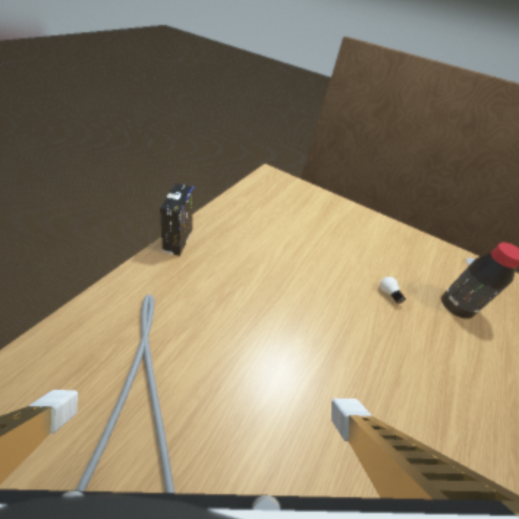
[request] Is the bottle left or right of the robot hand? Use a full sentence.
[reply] The bottle is positioned to the gripper's right.
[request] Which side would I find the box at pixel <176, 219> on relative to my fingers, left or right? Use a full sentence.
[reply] With respect to the fingers, the box is located on the left.
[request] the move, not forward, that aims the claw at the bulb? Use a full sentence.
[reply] The gripper is lined up with the bulb once it moves 0.224 metres right and 0.030 metres up.
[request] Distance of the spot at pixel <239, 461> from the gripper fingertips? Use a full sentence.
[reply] From the end effector fingertips to the spot at pixel <239, 461> it is 0.190 metres.
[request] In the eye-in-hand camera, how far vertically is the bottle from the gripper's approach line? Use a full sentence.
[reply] The up/down offset of the bottle from the tool axis, in the end effector's frame, is 0.043 metres up.
